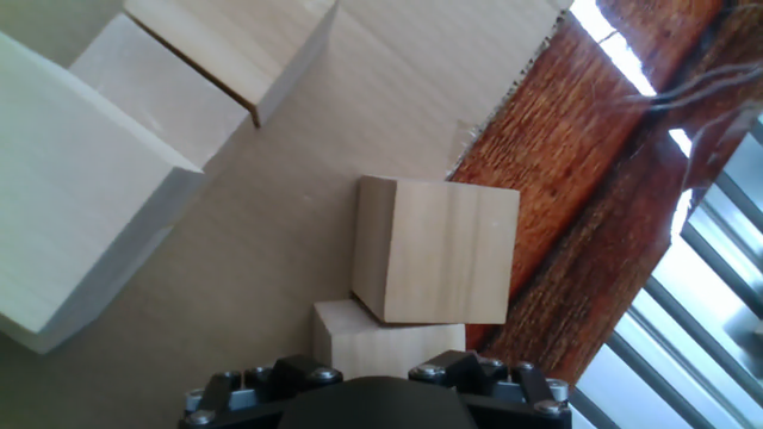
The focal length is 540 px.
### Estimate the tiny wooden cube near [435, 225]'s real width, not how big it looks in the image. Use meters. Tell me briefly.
The real width of the tiny wooden cube near [435, 225] is roughly 0.075m.

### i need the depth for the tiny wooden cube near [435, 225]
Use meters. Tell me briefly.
The camera is separated from the tiny wooden cube near [435, 225] by 0.226m.

